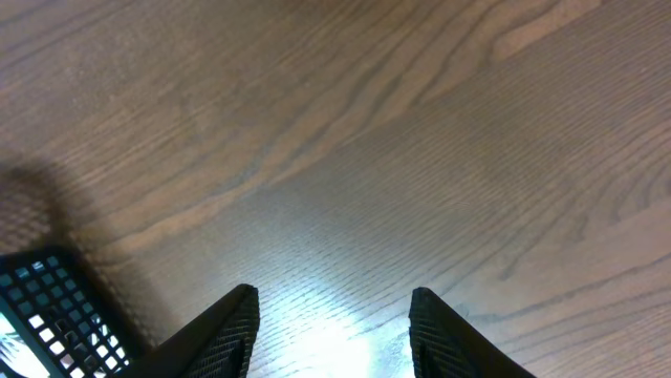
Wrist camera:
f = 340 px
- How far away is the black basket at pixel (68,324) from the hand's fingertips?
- about 0.28 metres
